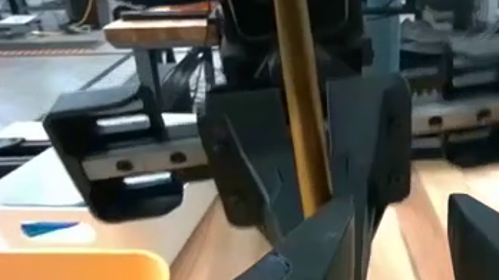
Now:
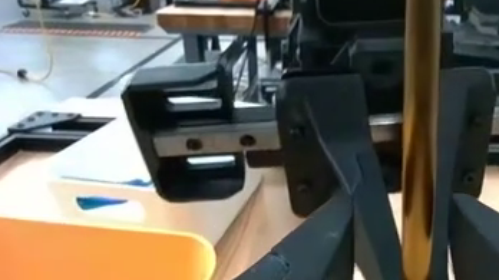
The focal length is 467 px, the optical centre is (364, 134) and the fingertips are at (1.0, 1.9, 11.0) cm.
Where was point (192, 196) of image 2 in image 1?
[130, 215]
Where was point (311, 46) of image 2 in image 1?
[235, 61]
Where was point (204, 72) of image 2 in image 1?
[126, 94]
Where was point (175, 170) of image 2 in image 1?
[110, 191]
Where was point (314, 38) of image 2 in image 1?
[236, 52]
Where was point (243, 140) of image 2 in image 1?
[173, 157]
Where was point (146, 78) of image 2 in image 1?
[69, 104]
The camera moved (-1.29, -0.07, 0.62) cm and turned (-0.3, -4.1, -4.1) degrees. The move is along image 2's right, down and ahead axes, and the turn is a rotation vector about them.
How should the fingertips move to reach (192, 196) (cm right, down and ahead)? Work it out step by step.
Match in image 1: (130, 215)
Lens distortion: small
Without the rotation = (130, 215) rotated by (0.3, 4.1, 4.1) degrees = (166, 195)
Parallax in x = 166 - 192 = -26 px
Pixels from centre = 166 - 364 = -198 px
Depth = (focal length * move right - pixels from centre * move ahead) / parallax = (467 * (-1.29) - (-198) * 0.62) / (-26) = (-602.43 - (-122.76)) / (-26) = -479.67 / (-26) = 18.4 cm
Right of the camera = (x - centre x) * depth / focal length = (192 - 364) * 18.4 / 467 = -6.8 cm
Down from the camera = (y - centre y) * depth / focal length = (196 - 134) * 18.4 / 467 = 2.4 cm
From the fingertips = (right, down, depth) - fingertips = (-6.8, 2.4, 18.4) - (1.0, 1.9, 11.0) = (-7.8, 0.5, 7.4) cm
Between the fingers? no
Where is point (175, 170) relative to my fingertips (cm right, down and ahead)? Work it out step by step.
Match in image 1: (110, 191)
Lens distortion: small, but there's too little parallax to triangulate reliably
Depth by eye: about 19.0 cm
Right of the camera = (x - centre x) * depth / focal length = (175 - 364) * 19.0 / 467 = -7.7 cm
Down from the camera = (y - centre y) * depth / focal length = (170 - 134) * 19.0 / 467 = 1.5 cm
From the fingertips = (right, down, depth) - fingertips = (-7.7, 1.5, 19.0) - (1.0, 1.9, 11.0) = (-8.7, -0.4, 8.0) cm
Between the fingers? no
